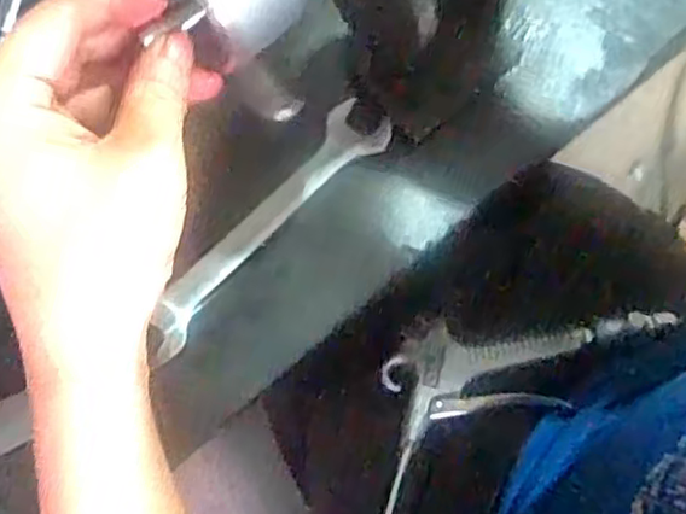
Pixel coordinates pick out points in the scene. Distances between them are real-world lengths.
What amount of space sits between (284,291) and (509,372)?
17.5 centimetres

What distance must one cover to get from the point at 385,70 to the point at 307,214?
0.299ft

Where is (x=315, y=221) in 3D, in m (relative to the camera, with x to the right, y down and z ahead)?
(-0.014, -0.018, 0.417)

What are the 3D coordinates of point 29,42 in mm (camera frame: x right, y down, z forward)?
(-89, -61, 228)

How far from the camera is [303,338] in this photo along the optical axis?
0.41 metres

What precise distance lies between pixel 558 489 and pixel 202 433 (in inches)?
8.48

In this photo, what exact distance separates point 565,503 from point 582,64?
0.806ft

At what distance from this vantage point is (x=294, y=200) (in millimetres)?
419

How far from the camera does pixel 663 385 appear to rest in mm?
500

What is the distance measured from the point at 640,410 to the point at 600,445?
1.27 inches

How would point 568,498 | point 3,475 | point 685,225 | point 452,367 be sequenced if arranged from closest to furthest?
point 3,475 → point 568,498 → point 452,367 → point 685,225

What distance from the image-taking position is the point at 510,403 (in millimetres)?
506

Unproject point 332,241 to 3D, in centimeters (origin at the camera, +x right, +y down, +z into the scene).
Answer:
(-0.6, -0.7, 41.9)

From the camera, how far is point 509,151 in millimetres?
450

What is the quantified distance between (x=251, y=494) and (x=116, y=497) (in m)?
0.77

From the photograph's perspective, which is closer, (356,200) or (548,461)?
(356,200)

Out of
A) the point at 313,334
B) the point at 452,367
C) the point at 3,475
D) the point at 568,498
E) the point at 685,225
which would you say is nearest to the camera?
the point at 3,475

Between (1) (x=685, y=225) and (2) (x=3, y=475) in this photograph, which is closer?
(2) (x=3, y=475)

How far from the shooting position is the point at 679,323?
519mm

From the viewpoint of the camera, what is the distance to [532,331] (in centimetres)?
52.7

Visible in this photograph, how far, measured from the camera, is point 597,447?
486 mm

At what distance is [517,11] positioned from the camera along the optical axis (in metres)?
0.48

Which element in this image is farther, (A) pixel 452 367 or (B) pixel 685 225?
(B) pixel 685 225
